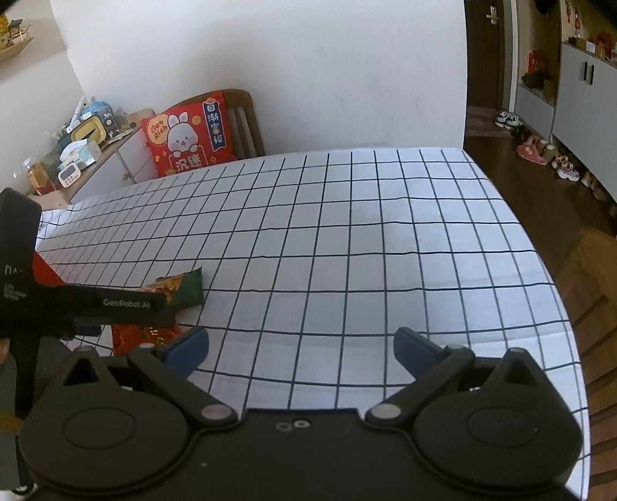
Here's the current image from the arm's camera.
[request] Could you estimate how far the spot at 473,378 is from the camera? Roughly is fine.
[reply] ~7 centimeters
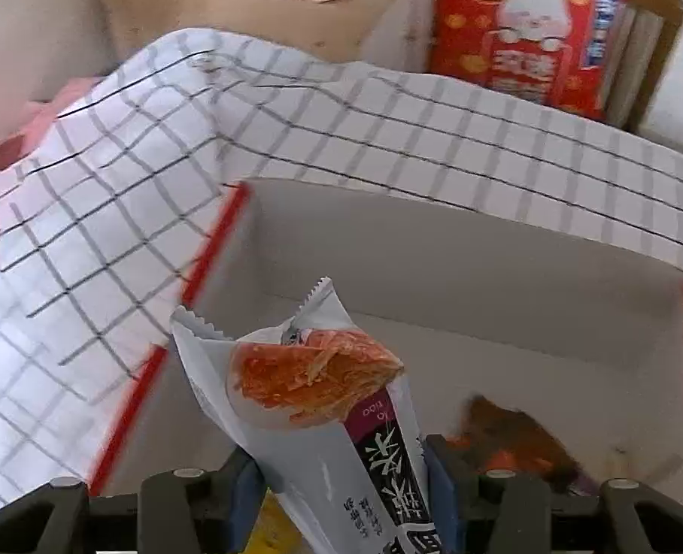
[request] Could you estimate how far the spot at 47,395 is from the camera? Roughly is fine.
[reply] ~35 centimeters
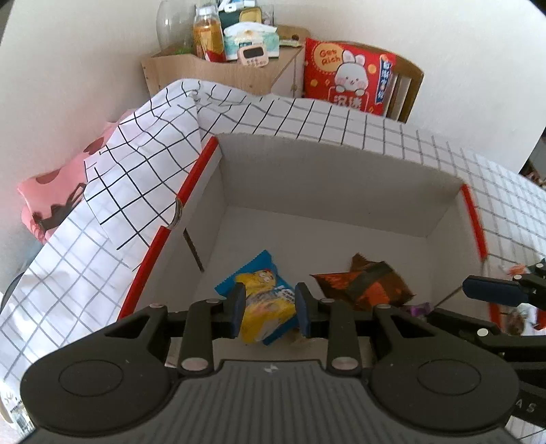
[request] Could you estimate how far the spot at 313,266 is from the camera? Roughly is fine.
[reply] ~27 centimeters
